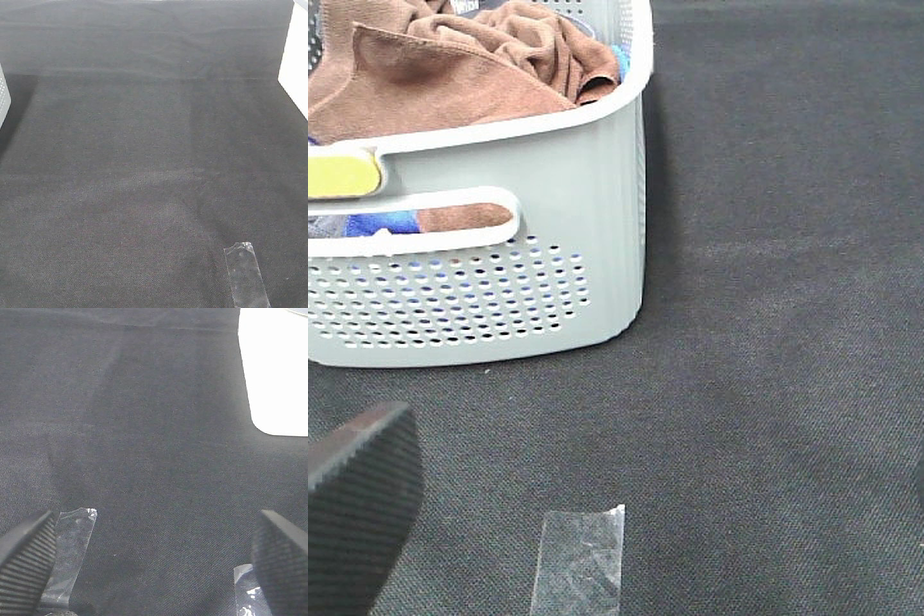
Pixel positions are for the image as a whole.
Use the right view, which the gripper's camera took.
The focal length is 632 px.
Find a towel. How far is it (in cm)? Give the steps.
Position in the image: (457, 65)
Edges: (313, 72), (618, 72)
Size in pixels = 618 − 313 = 305 px
Physical size ≈ 22.8 cm
Distance = focal length × physical size / size in pixels = 632 × 22.8 / 305 = 47.2 cm
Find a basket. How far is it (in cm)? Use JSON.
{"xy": [521, 275], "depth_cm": 34.4}
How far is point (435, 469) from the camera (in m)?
0.371
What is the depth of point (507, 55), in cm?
48.0
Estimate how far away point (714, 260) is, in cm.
47.5
